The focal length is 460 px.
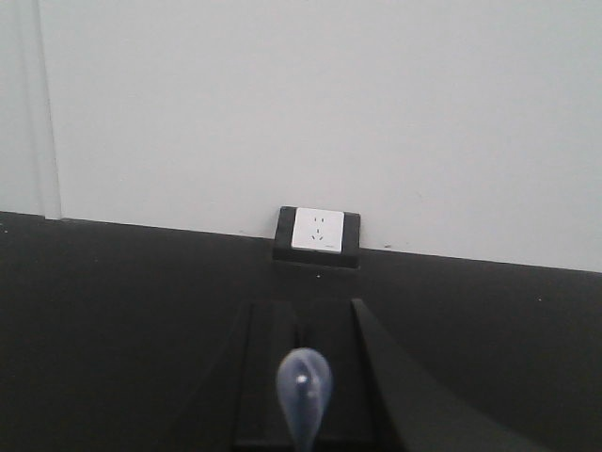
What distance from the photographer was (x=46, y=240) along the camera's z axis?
2.636 ft

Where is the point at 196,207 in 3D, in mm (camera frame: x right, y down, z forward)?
(-197, -7, 875)

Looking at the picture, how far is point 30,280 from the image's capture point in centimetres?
68.3

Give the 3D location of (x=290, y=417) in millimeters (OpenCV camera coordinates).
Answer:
(-2, 34, 78)

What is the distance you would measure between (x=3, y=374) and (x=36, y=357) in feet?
0.120

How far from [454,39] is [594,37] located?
213mm

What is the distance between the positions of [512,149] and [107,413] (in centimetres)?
70.9

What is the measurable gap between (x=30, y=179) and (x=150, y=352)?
20.26 inches

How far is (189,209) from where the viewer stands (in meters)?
0.878

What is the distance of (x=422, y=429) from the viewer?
69 mm

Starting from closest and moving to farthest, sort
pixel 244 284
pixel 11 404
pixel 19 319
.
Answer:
pixel 11 404, pixel 19 319, pixel 244 284

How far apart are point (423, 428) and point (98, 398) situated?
19.57 inches

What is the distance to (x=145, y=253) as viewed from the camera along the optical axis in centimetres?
78.8

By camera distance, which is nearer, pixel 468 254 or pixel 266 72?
pixel 266 72

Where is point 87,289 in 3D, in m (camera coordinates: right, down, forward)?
(-0.307, 0.113, 0.671)

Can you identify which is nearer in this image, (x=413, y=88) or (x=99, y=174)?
(x=413, y=88)

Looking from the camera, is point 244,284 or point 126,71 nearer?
point 244,284

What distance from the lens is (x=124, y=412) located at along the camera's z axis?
1.529ft

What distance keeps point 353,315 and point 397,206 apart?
0.749m

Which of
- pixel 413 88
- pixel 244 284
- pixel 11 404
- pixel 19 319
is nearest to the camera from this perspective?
pixel 11 404

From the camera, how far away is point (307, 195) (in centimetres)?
85.0

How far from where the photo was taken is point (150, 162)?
0.852 meters

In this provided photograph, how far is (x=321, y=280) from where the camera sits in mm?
744
